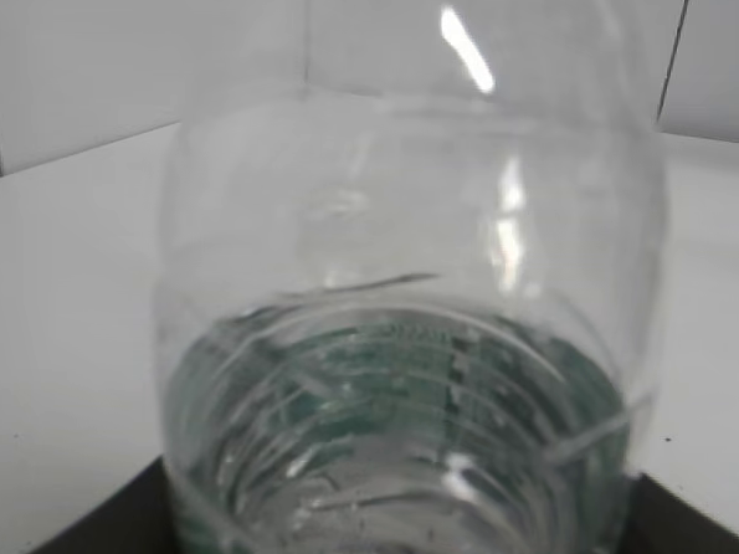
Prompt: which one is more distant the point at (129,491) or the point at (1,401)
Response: That would be the point at (1,401).

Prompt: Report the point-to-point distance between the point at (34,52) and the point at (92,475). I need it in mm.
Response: Around 337 mm, point to point.

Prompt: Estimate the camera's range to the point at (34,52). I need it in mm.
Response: The camera is 411 mm from the point at (34,52).

